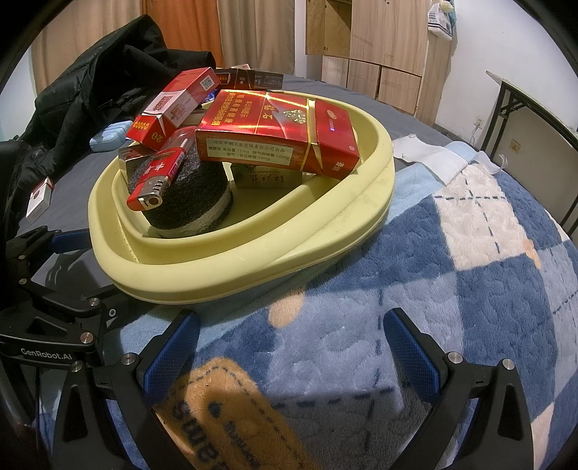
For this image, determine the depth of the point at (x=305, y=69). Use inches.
60.5 in from the camera.
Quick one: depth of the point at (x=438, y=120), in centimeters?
Estimated at 127.6 cm.
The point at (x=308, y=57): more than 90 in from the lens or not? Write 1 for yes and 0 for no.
0
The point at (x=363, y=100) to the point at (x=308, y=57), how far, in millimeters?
1838 mm
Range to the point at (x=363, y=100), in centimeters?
It's 27.4 cm away.
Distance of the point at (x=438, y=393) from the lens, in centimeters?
About 4.7 cm.
